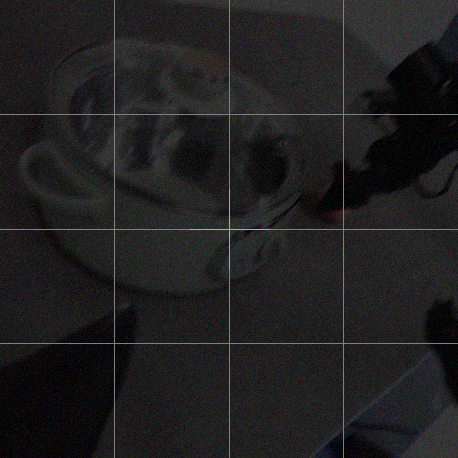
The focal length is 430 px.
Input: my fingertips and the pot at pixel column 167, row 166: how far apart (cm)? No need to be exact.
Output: 43
